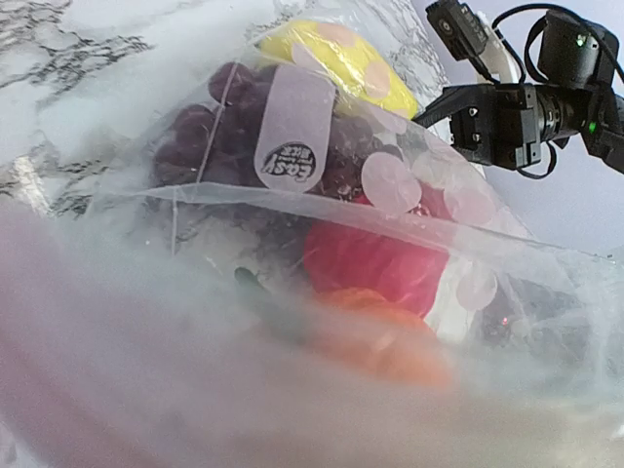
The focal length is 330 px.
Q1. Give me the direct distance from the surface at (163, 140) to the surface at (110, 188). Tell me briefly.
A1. Estimated: 34 mm.

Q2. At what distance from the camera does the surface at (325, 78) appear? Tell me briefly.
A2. Roughly 150 mm.

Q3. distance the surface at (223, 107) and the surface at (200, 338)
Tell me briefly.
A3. Around 111 mm.

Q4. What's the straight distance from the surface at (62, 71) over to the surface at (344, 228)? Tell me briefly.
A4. About 155 mm.

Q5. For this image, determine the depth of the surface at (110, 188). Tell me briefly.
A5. About 124 mm from the camera.

